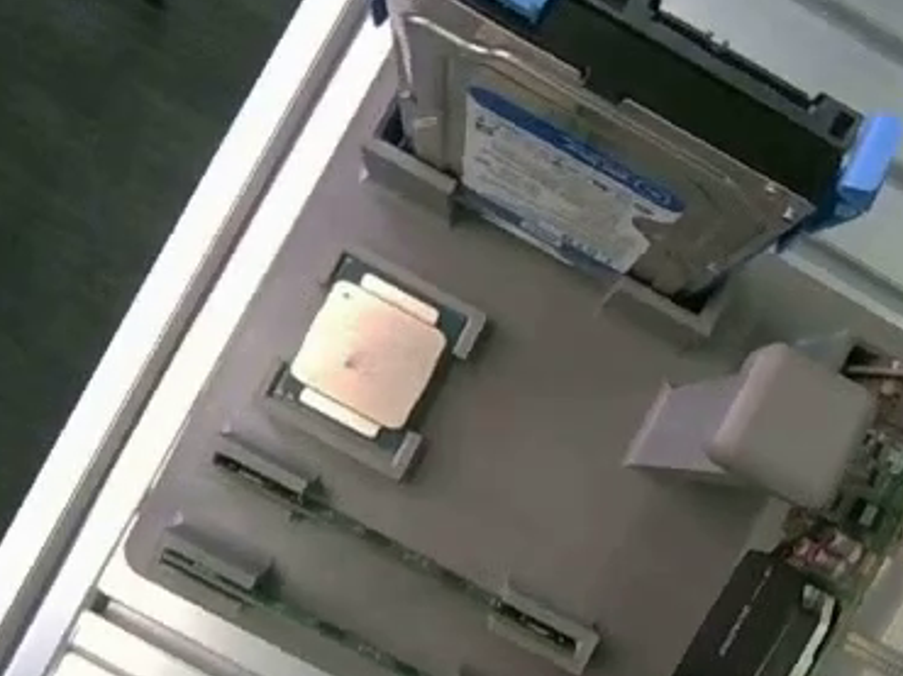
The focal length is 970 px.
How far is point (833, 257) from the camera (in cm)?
35.5
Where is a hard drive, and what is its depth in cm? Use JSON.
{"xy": [599, 128], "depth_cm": 20.9}
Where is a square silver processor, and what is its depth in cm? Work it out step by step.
Location: (372, 352)
Edges: (337, 419), (402, 290)
Size in the image = sqrt((402 - 337)^2 + (419 - 290)^2) = 144 px
True size: about 4.9 cm
Distance from the camera = focal length * true size / size in the image = 970 * 4.9 / 144 = 33.0 cm
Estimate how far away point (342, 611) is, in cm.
33.9
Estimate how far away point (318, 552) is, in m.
0.338
